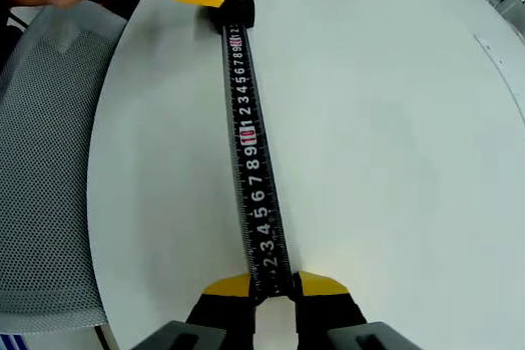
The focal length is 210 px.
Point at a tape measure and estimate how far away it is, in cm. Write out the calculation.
Position in the image: (259, 216)
Opposite edges: (234, 164), (269, 158)
Apparent span = √((269 − 234)² + (164 − 158)²) = 36 px
True span ≈ 2.3 cm
Distance from the camera = focal length × true span ÷ apparent span = 210 × 2.3 ÷ 36 = 13.4 cm
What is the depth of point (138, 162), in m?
0.15
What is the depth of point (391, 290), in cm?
11.8
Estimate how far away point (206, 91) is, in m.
0.16
